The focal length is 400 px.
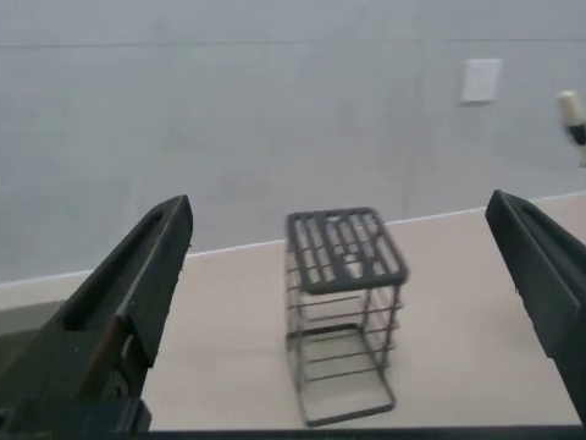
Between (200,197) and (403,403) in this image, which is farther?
(200,197)

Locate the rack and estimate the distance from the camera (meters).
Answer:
(340, 311), 0.668 meters

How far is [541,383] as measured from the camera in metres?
0.53

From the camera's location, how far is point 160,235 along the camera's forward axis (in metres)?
0.11

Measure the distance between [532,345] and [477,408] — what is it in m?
0.18

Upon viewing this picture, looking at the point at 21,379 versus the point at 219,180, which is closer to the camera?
the point at 21,379

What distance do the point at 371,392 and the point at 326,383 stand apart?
6.0cm

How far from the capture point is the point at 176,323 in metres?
0.64

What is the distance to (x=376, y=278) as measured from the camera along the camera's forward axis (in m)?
0.41

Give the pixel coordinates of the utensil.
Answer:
(580,131)

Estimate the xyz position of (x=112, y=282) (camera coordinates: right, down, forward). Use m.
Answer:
(-0.040, 0.014, 0.091)

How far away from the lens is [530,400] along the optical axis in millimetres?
507

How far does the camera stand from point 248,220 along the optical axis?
2.719 ft

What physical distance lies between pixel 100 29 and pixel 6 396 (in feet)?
2.18

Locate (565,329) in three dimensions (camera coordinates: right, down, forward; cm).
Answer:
(6.0, 2.4, 8.4)

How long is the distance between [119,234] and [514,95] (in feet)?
2.96

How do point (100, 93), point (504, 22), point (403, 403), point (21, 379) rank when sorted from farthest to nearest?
point (504, 22) > point (100, 93) > point (403, 403) > point (21, 379)

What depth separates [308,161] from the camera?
0.81 m

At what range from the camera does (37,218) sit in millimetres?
699
